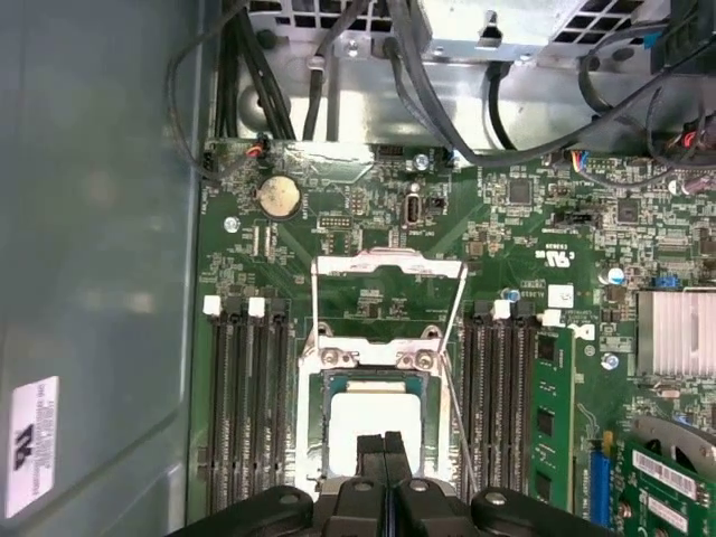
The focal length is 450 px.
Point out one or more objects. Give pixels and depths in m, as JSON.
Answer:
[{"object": "cpu", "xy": [369, 417], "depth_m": 0.211}]

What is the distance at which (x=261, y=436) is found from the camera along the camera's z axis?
0.22m

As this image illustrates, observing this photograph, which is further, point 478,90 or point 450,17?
point 478,90

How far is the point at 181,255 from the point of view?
0.21m

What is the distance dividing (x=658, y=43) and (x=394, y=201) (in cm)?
13.0

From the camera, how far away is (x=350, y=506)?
0.318ft

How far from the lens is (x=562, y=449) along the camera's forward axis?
195 mm

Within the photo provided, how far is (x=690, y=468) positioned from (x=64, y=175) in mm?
234

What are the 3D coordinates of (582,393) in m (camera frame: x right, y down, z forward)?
(0.116, 0.061, 0.225)

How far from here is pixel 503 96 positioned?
24.4 cm

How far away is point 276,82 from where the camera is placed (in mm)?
244

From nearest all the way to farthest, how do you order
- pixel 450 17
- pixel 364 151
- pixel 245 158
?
1. pixel 450 17
2. pixel 245 158
3. pixel 364 151

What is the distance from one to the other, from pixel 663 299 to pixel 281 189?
198 mm

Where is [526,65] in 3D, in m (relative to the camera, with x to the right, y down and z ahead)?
(0.095, -0.116, 0.246)

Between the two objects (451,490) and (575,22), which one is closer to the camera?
(451,490)

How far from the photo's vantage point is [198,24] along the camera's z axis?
0.21 metres

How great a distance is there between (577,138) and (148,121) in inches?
7.71

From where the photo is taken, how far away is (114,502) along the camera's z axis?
15.0 cm
